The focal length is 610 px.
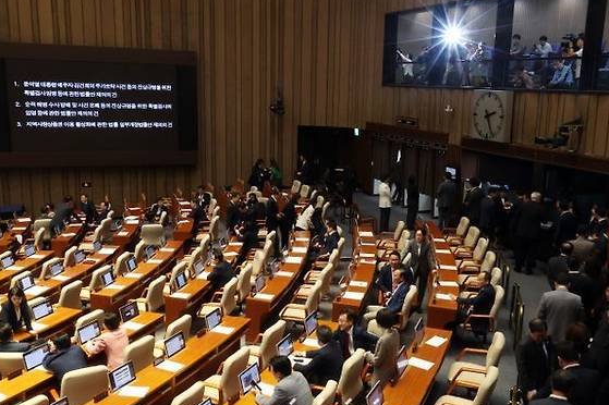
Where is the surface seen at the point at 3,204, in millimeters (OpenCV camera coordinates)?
(-8255, 49, 17020)

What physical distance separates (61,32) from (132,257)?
29.4 ft

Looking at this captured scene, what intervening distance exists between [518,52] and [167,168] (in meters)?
10.5

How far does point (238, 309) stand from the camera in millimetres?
10085

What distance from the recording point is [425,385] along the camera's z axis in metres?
6.00

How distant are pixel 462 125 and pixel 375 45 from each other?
501 cm

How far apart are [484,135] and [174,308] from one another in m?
8.03

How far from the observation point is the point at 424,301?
10370mm

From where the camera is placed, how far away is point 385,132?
1781 centimetres

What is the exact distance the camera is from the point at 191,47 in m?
18.2

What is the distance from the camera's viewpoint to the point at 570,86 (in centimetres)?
1132

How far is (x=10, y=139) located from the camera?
16.3 metres

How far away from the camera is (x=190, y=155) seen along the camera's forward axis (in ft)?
59.6

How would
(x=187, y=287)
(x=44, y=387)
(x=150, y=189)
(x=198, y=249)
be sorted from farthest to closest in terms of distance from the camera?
(x=150, y=189)
(x=198, y=249)
(x=187, y=287)
(x=44, y=387)

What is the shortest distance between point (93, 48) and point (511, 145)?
11.2 metres

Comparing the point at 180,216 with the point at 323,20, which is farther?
the point at 323,20

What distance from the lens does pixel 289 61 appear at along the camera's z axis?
19288 mm

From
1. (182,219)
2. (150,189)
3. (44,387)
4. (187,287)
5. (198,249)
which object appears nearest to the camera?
(44,387)

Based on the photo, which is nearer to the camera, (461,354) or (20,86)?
(461,354)

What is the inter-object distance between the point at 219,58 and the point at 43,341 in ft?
42.4

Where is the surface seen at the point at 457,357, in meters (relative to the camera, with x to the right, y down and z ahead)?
(1.96, 2.00, 7.74)

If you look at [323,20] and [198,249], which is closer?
[198,249]

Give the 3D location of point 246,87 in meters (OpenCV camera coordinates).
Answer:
(-1.79, -3.57, 19.08)
